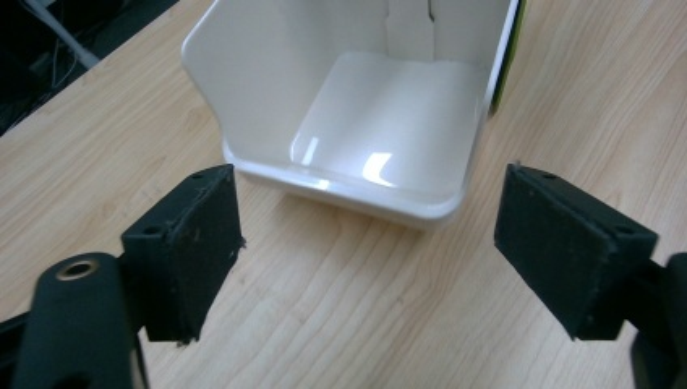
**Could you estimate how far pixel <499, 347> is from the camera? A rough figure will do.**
Roughly 0.18m from the viewpoint.

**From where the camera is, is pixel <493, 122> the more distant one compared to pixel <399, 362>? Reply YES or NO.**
YES

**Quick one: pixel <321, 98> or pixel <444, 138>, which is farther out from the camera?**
Probably pixel <321, 98>.

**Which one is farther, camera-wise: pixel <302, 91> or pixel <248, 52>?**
Pixel <302, 91>, I'd say.

